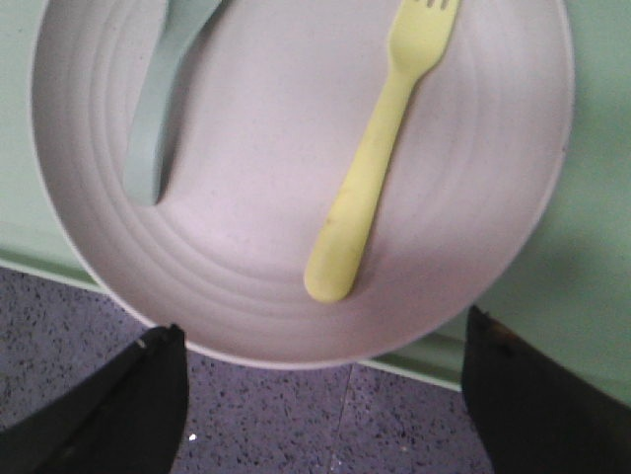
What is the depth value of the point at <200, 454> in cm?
Somewhere near 23.6 centimeters.

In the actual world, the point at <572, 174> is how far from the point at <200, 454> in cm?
Somewhere around 21.6 centimeters.

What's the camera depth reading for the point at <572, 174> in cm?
It's roughly 21.8 centimeters from the lens.

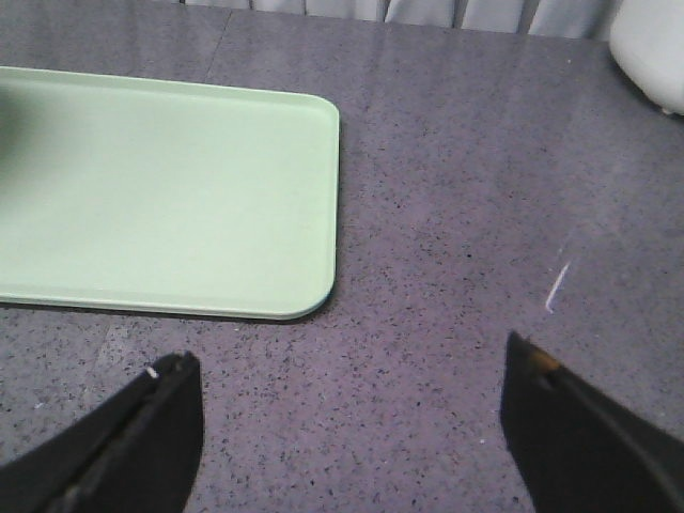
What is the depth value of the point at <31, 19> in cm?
Somewhere near 59.5 centimeters.

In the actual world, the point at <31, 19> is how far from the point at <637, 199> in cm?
Somewhere around 65.2 centimeters.

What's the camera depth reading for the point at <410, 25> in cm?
It's roughly 67.4 centimeters from the lens.

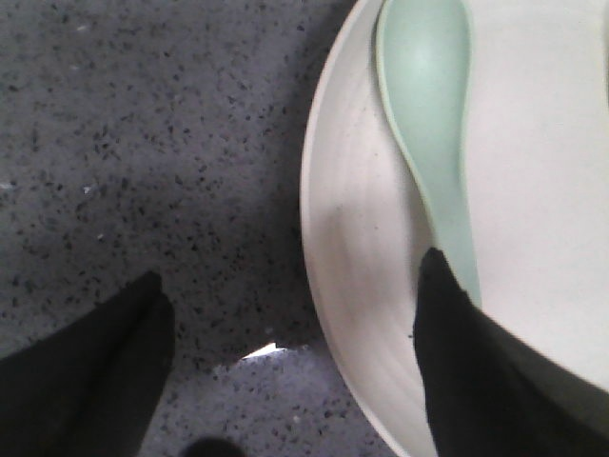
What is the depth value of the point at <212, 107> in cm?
Somewhere near 17.2 centimeters.

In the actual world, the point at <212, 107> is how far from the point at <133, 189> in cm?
Somewhere around 4.1 centimeters.

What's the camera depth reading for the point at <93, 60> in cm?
It's roughly 16.4 centimeters from the lens.

